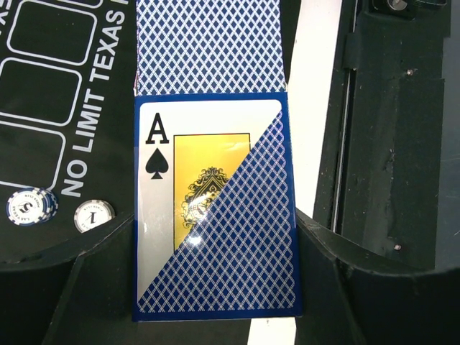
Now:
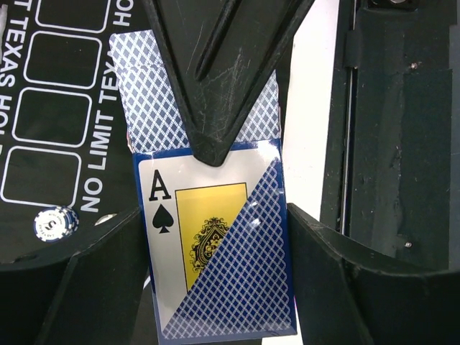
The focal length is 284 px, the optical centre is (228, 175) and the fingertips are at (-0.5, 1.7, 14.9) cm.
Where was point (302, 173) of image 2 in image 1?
[298, 170]
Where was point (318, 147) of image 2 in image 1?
[314, 145]
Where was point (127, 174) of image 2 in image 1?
[114, 158]
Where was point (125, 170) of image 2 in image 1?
[112, 154]
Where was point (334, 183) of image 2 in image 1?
[328, 183]
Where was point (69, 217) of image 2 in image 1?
[48, 200]
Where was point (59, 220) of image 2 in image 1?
[36, 202]
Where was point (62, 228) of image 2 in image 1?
[39, 211]
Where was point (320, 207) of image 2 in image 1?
[313, 205]
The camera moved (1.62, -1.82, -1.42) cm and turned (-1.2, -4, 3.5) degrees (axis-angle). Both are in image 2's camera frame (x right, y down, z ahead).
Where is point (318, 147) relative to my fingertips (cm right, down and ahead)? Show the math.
Same point in image 1: (314, 145)
Lens distortion: small
Corrected for the turn = (314, 145) rotated by (1.2, 4, -3.5) degrees = (334, 132)
Parallax in x = 334 - 318 = 16 px
Pixels from centre = 334 - 228 = 106 px
Depth = (focal length * move right - pixels from centre * move ahead) / parallax = (284 * 1.62 - 106 * (-1.42)) / 16 = (460.08 - (-150.52)) / 16 = 610.6 / 16 = 38.2 cm
Right of the camera = (x - centre x) * depth / focal length = (318 - 228) * 38.2 / 284 = 12.1 cm
Down from the camera = (y - centre y) * depth / focal length = (147 - 175) * 38.2 / 284 = -3.8 cm
Offset = (right, down, depth) - fingertips = (12.1, -3.8, 38.2) - (-0.5, 1.7, 14.9) = (12.6, -5.5, 23.3) cm
Between the fingers? no
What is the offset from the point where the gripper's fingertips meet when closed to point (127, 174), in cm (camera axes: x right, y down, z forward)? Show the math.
Same point in image 1: (114, 158)
Lens distortion: small
Corrected for the turn = (114, 158) rotated by (1.2, 4, -3.5) degrees = (135, 159)
Parallax in y = 159 - 174 = -15 px
Pixels from centre = 159 - 175 = -16 px
Depth = (focal length * move down - pixels from centre * move ahead) / parallax = (284 * (-1.82) - (-16) * (-1.42)) / (-15) = (-516.88 - 22.72) / (-15) = -539.6 / (-15) = 36.0 cm
Right of the camera = (x - centre x) * depth / focal length = (127 - 228) * 36.0 / 284 = -12.8 cm
Down from the camera = (y - centre y) * depth / focal length = (174 - 175) * 36.0 / 284 = -0.1 cm
Offset = (right, down, depth) - fingertips = (-12.8, -0.1, 36.0) - (-0.5, 1.7, 14.9) = (-12.3, -1.8, 21.1) cm
Between the fingers? no
